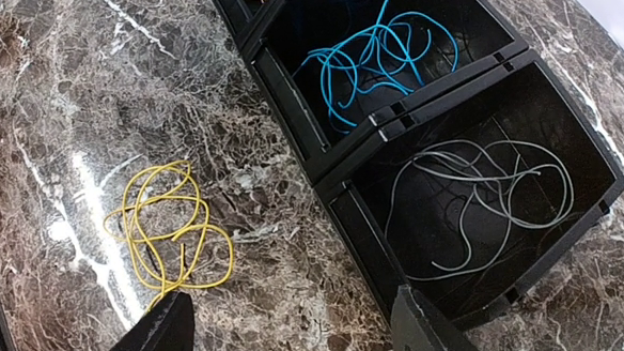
Question: If we only count the gripper's forward direction, how far is the black tray @ <518, 102> from the fingertips? Measure in cm.
Answer: 16.6 cm

Question: In this wrist-cam shot, is the black tray @ <518, 102> on the left or the right side of the fingers?
Answer: right

